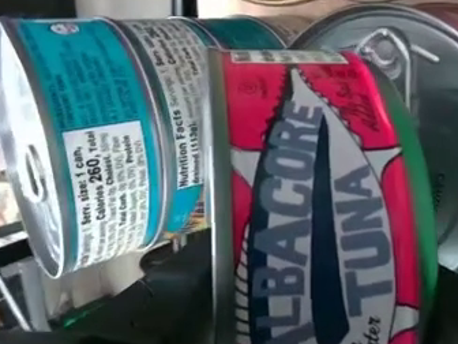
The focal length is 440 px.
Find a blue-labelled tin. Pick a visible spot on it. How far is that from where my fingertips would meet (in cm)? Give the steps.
Where the fingertips would meet: pixel (286, 254), depth ≈ 11.0 cm
Blue-labelled tin: pixel (79, 127), depth ≈ 11.7 cm
Ahead = object depth − fingertip depth = 11.7 − 11.0 = 0.7 cm
Right of the fingertips ≈ -5.4 cm
Down from the fingertips ≈ -3.2 cm
Distance = √(ahead² + right² + down²) = √(0.7² + (-5.4)² + (-3.2)²) = 6.3 cm
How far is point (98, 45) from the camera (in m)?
0.13
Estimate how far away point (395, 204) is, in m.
0.07
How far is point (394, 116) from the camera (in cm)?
7.7
